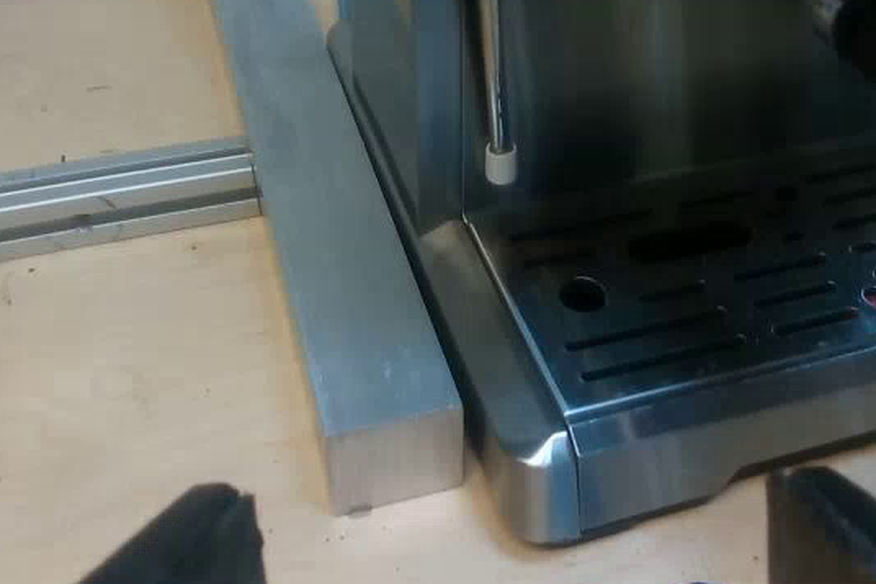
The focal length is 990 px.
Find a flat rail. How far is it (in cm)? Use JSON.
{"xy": [98, 195], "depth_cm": 47.0}
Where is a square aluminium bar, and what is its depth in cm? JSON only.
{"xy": [332, 260], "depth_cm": 40.6}
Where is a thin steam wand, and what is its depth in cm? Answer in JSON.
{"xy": [491, 82], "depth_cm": 37.2}
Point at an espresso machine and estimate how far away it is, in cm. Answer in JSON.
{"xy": [670, 113], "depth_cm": 41.8}
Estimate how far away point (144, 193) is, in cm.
47.6
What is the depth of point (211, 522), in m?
0.103
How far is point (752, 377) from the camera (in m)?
0.362
